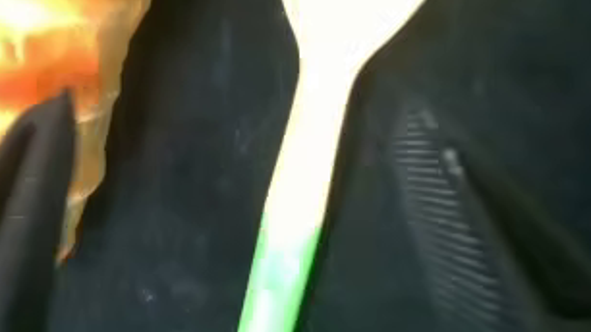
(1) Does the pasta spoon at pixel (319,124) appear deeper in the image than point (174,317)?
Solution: No.
